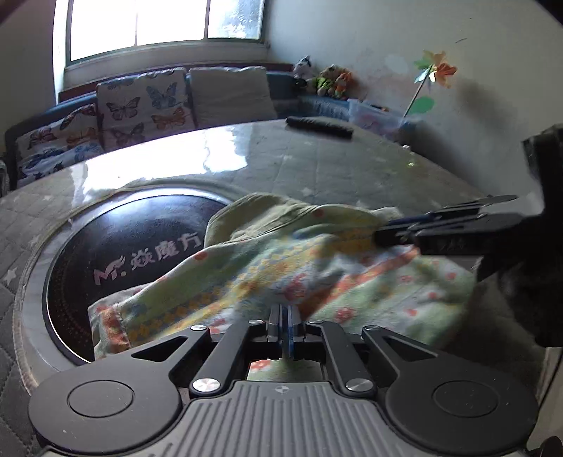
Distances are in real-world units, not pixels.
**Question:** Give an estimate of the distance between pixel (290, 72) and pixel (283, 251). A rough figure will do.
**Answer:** ~2388 millimeters

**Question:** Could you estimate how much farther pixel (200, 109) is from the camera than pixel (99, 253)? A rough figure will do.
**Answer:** ~1318 millimeters

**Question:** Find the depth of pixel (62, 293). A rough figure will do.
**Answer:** ~177 millimeters

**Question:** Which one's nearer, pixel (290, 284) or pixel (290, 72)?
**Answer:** Pixel (290, 284)

